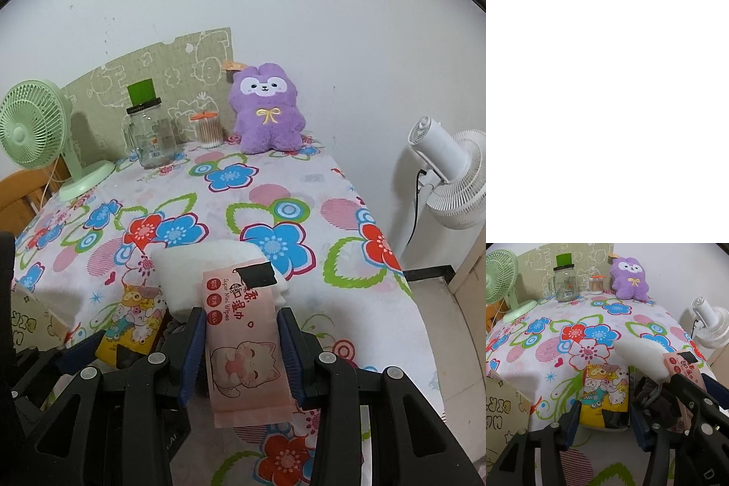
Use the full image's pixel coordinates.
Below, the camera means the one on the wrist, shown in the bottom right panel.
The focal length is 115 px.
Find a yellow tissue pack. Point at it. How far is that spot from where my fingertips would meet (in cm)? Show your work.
Where the fingertips would meet: at (603, 403), depth ≈ 13.1 cm
Yellow tissue pack: at (606, 394), depth ≈ 11.5 cm
Ahead = object depth − fingertip depth = 11.5 − 13.1 = -1.6 cm
Right of the fingertips ≈ 0.2 cm
Down from the fingertips ≈ -1.4 cm
Distance = √(ahead² + right² + down²) = √((-1.6)² + 0.2² + (-1.4)²) = 2.1 cm
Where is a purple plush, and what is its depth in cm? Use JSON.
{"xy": [629, 278], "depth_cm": 28.8}
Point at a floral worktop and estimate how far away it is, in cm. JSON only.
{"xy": [572, 321], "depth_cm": 24.3}
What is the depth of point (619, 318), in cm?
25.0
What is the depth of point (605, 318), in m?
0.250
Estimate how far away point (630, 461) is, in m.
0.095
